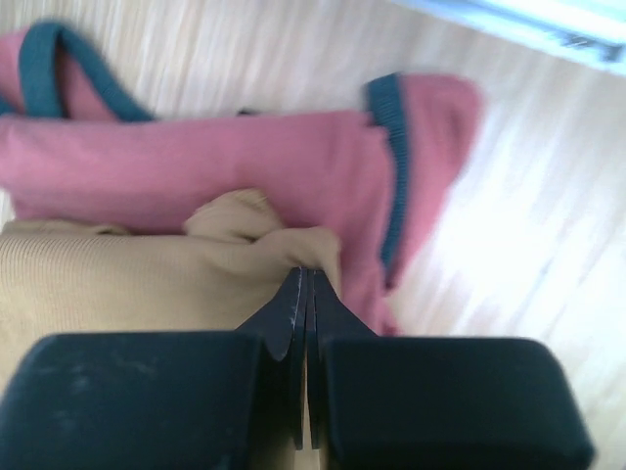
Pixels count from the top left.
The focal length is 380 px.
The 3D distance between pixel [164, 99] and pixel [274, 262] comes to 108 mm.
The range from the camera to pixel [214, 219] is 146 mm.
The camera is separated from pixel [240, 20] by 175 mm.
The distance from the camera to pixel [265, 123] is 154 mm.
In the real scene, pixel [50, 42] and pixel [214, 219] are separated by 120 mm, point to point.
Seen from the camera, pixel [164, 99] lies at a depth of 187 mm.
